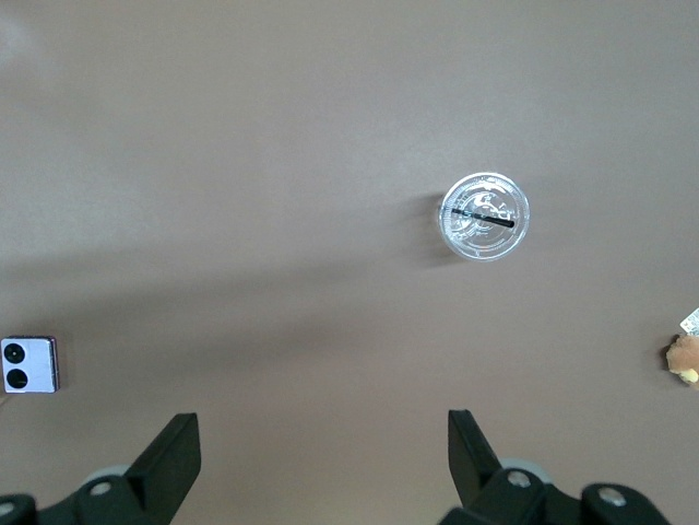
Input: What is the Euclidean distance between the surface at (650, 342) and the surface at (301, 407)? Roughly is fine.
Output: The distance is about 526 mm.
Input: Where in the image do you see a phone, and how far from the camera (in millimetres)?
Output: (30, 364), 633 mm
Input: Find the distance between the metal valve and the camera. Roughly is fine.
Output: I can't find the metal valve in this picture.
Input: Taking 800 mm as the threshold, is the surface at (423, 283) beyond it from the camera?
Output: no
